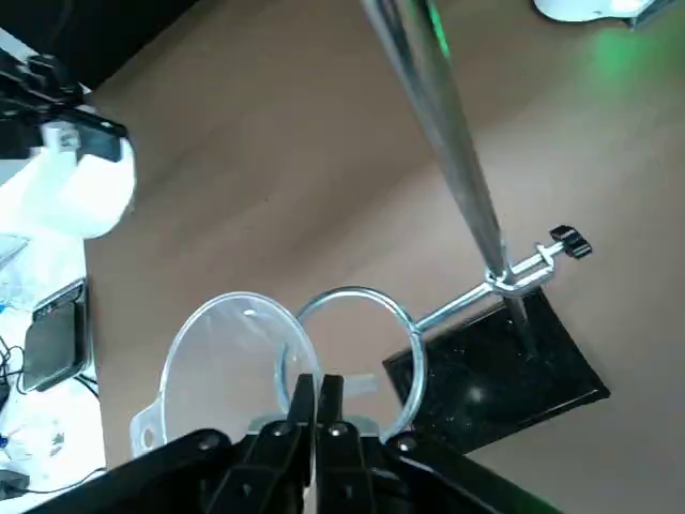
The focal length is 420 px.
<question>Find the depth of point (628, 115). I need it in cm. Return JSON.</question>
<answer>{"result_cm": 49.5}</answer>
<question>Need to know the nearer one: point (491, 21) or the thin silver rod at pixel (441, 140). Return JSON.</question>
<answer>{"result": "thin silver rod at pixel (441, 140)"}</answer>
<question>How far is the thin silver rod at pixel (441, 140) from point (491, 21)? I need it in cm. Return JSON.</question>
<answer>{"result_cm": 66.1}</answer>
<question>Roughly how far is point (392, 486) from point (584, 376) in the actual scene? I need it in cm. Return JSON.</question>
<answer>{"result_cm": 40.6}</answer>
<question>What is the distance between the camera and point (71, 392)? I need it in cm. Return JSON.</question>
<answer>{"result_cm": 76.6}</answer>
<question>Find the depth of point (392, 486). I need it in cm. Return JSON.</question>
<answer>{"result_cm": 10.0}</answer>
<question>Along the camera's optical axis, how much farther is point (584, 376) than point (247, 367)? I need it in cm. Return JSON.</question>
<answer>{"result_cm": 20.7}</answer>
